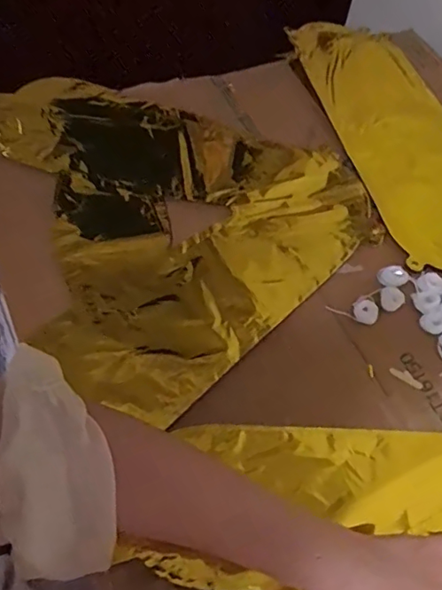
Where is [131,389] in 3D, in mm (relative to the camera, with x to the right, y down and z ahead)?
(-68, 71, 423)

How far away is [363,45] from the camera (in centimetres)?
68.5

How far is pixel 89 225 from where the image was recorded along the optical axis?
0.504 meters

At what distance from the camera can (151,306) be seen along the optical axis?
1.532 feet

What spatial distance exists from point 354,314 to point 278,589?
0.711 feet

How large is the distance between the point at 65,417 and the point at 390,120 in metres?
0.480

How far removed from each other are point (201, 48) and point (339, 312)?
2.527 ft

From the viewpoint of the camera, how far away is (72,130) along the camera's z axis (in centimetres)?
56.9

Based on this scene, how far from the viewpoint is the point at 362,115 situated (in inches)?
24.04

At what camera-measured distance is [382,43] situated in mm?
692

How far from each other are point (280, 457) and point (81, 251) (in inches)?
9.47

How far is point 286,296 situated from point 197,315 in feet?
0.255

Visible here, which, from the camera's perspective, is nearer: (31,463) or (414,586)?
(31,463)

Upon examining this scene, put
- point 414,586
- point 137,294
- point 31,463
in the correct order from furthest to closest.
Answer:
point 137,294, point 414,586, point 31,463

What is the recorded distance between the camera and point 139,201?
520 mm

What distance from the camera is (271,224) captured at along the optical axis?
511 millimetres

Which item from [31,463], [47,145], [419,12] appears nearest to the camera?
[31,463]

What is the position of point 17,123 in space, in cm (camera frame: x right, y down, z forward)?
(-20.7, -17.4, 55.9)

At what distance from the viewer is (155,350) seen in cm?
44.2

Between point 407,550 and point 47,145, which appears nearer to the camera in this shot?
point 407,550

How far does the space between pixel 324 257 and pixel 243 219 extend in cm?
8.2

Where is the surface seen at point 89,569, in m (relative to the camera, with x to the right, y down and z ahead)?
(-0.080, 0.167, 0.343)
